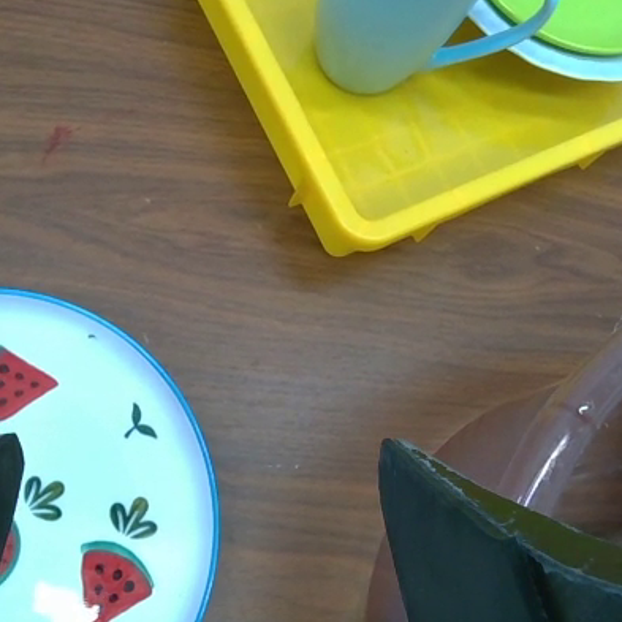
Someone who gets it right says the mug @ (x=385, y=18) is on which side of the gripper in the camera view, left or right? -> right
To place a caption next to the mug inside the gap between the mug and the gripper, should it sit to the right or left of the mug? -> left
